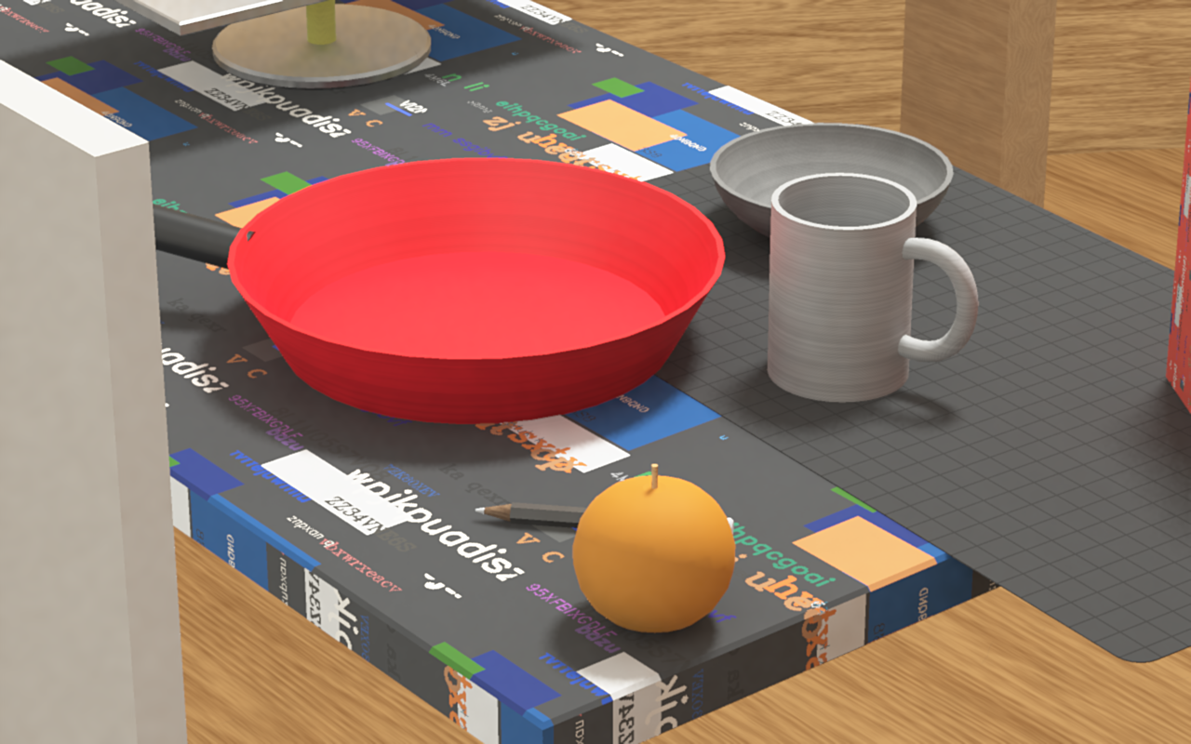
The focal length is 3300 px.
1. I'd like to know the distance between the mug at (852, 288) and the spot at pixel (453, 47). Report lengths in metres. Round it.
0.5 meters
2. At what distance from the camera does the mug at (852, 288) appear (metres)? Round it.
1.5 meters
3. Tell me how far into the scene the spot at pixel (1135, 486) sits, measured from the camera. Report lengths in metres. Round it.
1.5 meters
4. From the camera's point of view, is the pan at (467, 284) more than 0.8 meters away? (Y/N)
Y
